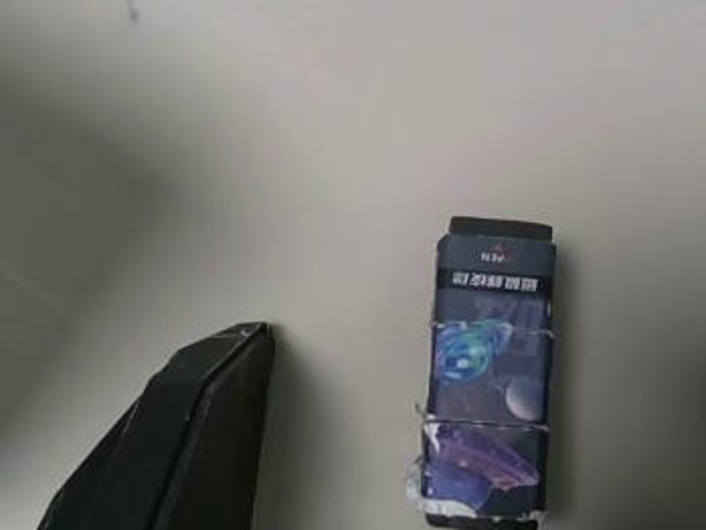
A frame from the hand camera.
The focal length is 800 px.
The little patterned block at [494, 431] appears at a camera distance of 4.1 in.
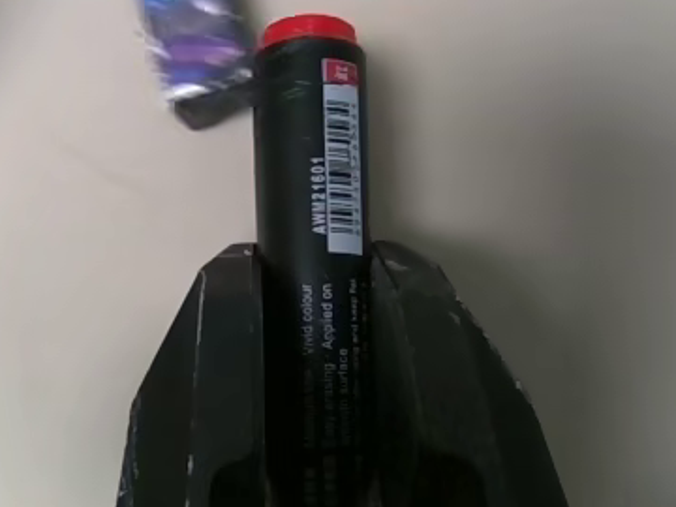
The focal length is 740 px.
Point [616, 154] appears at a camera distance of 5.5 in.
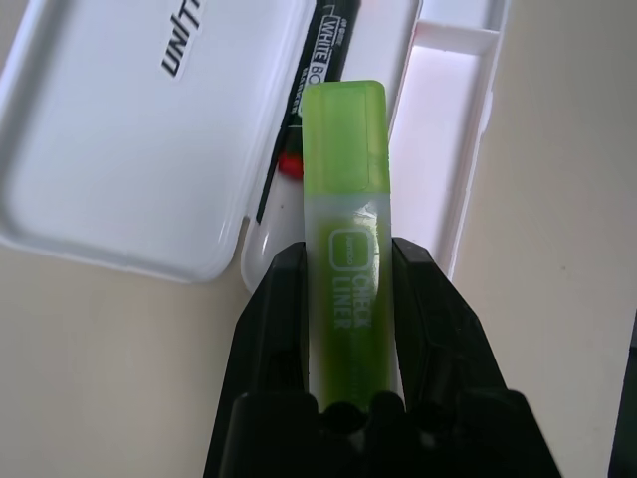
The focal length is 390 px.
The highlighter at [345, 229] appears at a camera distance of 4.1 in.
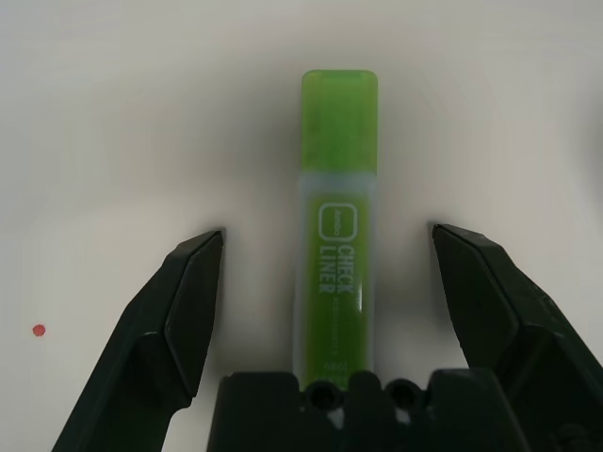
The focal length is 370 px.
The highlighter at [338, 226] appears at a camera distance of 4.3 in.
